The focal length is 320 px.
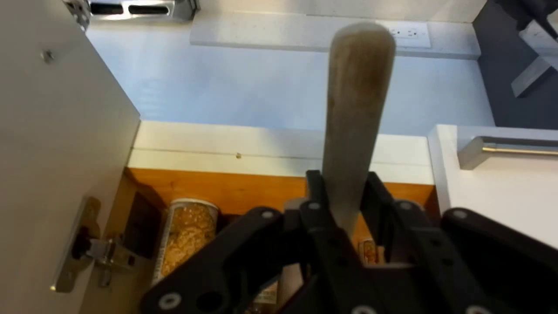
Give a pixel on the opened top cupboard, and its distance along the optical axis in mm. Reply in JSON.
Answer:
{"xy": [270, 147], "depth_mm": 296}

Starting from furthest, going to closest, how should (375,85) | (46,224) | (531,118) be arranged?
1. (531,118)
2. (46,224)
3. (375,85)

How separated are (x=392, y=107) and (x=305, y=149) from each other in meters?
0.46

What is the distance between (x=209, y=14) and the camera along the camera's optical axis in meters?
0.79

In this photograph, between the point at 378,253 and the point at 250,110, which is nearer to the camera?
the point at 378,253

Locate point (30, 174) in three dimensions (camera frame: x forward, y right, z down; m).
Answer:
(0.177, -0.138, 0.009)

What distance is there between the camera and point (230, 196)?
1.127ft

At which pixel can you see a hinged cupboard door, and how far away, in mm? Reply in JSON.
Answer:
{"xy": [66, 135], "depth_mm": 204}

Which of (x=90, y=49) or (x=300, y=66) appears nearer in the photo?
(x=90, y=49)

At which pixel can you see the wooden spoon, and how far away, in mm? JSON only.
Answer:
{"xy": [359, 83], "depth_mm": 114}

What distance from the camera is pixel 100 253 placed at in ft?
0.78

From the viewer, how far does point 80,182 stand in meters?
0.22

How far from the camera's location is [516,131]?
25.6cm

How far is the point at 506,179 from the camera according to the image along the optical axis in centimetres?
25.9

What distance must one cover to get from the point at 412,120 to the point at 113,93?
58.5cm

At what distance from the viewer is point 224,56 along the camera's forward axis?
739mm

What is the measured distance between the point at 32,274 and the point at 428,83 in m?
0.75

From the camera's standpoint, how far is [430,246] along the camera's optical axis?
95 mm

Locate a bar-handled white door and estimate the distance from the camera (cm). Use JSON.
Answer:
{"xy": [497, 192], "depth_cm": 25.5}

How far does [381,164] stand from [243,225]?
0.21 meters

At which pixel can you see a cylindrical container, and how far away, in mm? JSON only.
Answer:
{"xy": [191, 231], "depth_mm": 339}

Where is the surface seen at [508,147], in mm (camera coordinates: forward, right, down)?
(240, 171, -8)
